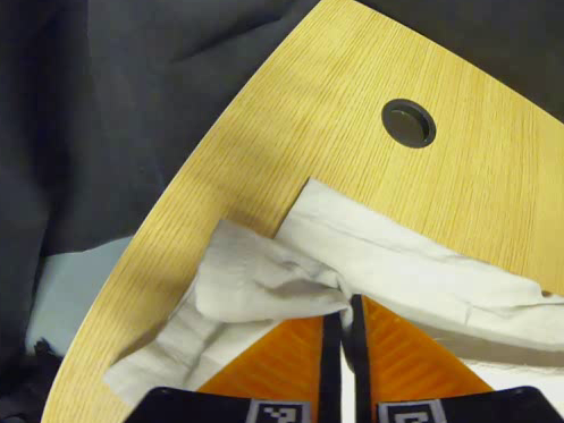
the wooden table near (528, 172) depth estimate	11 inches
more distant: pixel (115, 374) or pixel (389, 160)	pixel (389, 160)
nearest to cam (pixel (370, 10)|pixel (495, 214))	pixel (495, 214)
closer to viewer pixel (91, 96) vs pixel (389, 61)	pixel (389, 61)
estimated depth of pixel (486, 128)	12 inches
